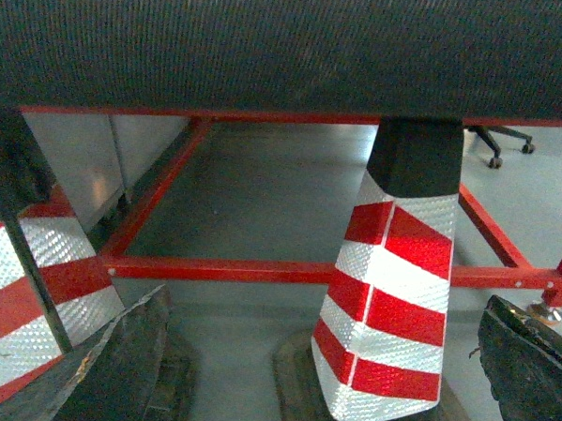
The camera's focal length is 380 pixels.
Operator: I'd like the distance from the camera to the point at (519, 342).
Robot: 8.2 cm.
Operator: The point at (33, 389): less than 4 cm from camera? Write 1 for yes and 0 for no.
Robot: 0
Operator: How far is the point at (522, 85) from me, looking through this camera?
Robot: 12.8 cm.
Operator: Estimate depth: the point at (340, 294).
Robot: 64.0 cm.
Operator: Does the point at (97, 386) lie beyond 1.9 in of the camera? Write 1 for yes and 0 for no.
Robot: 1
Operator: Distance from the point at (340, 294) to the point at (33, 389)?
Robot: 60.3 cm.
